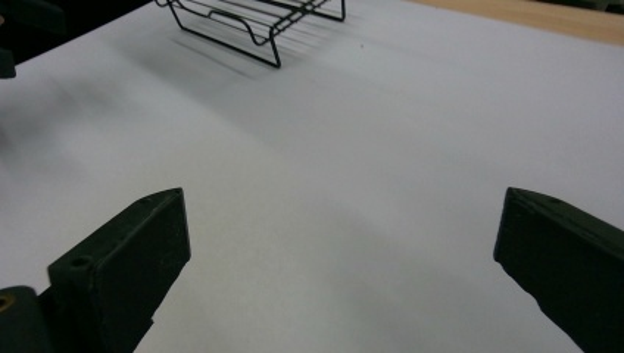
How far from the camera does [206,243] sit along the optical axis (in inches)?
8.27

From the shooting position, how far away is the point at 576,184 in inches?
7.69

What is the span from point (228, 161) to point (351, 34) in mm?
202

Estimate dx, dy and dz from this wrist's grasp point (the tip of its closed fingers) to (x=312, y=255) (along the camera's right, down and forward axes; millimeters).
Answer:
(-8, 41, 81)

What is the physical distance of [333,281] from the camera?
18.1 centimetres

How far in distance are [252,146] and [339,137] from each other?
0.071m

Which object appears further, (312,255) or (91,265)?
(312,255)

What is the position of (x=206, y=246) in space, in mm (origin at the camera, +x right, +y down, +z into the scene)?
(-68, 46, 209)

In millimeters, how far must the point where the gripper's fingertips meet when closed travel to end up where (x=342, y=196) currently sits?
106

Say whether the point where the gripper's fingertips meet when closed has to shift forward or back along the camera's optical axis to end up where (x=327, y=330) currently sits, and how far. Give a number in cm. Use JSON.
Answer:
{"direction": "forward", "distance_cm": 5.3}

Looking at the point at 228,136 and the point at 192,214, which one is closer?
the point at 192,214

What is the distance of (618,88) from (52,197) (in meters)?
0.451

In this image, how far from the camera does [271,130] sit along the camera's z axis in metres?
0.271

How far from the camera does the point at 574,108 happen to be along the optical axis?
0.233m

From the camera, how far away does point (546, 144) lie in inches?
8.56

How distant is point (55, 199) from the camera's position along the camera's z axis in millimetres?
260

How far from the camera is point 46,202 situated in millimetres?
259

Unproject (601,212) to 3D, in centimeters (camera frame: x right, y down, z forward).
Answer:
(16.6, 2.1, 18.2)

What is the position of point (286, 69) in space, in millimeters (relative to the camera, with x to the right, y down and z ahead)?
(-26, -108, 325)

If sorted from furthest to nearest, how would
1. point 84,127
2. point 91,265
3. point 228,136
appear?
point 84,127 → point 228,136 → point 91,265

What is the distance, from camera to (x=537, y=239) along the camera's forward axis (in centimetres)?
7.6

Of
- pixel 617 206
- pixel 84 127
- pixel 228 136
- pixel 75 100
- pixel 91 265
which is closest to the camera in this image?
pixel 91 265

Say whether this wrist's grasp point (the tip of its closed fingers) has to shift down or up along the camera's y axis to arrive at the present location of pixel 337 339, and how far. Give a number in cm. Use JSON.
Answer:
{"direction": "down", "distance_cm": 7.6}

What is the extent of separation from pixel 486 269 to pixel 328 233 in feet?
0.295

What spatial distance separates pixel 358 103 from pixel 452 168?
98 millimetres

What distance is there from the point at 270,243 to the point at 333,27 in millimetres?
272

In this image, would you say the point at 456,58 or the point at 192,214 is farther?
the point at 456,58
